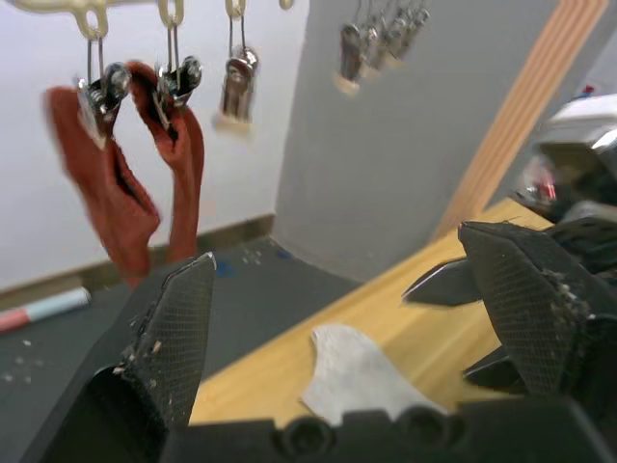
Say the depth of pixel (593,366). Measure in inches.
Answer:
2.4 inches.
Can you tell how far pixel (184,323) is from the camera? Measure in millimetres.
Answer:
80 millimetres.
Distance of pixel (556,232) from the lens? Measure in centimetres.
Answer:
17.3 centimetres.
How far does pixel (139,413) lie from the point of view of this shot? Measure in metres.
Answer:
0.064 metres.
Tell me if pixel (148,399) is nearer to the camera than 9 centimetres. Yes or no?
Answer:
Yes.
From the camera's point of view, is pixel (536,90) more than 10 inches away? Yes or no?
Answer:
Yes.
